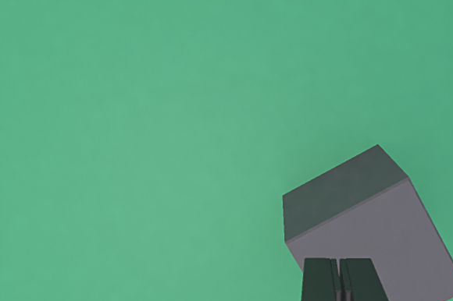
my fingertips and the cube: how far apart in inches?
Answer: 1.0 inches.
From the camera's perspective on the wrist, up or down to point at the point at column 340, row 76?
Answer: Up.
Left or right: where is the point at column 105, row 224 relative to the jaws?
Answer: Left.
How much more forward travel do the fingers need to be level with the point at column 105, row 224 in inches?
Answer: 2.2 inches.
